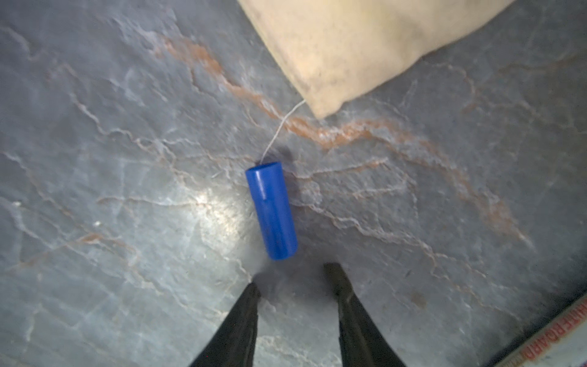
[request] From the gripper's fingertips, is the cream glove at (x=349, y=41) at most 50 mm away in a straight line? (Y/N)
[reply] N.
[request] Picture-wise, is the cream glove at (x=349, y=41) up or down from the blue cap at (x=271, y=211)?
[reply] up
